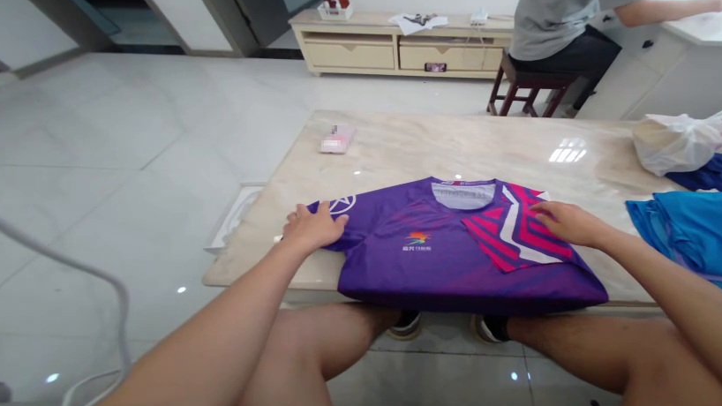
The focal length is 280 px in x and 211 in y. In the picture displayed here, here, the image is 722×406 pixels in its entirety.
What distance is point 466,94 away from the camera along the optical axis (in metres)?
1.71

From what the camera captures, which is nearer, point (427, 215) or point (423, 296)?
point (423, 296)

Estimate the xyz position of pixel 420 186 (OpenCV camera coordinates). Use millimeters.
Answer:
(142, -54, 635)

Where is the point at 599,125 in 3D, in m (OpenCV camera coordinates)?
(0.767, -0.332, 0.719)

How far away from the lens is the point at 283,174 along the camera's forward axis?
737 mm

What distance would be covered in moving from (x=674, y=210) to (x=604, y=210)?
12.4cm

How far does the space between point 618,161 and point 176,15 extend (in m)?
2.99

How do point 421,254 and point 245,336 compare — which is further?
point 421,254

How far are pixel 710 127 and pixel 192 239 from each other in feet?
6.77

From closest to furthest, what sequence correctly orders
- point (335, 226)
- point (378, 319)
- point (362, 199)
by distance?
point (335, 226), point (378, 319), point (362, 199)

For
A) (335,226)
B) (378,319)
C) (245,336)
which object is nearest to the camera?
(245,336)

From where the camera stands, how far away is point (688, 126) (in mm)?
463

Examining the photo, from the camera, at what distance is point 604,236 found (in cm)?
33.0

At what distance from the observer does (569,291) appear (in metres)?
0.43

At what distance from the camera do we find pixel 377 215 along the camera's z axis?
597 millimetres

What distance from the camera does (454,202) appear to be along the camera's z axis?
0.59m

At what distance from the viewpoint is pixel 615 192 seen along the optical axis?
536 millimetres

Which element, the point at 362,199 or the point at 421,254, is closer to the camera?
the point at 421,254

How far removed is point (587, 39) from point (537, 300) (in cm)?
124.2

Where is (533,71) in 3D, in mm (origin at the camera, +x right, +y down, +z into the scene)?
(713, -734, 963)

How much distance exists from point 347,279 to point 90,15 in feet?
13.62

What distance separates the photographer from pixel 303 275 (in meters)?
0.55

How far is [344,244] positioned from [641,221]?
24.85 inches
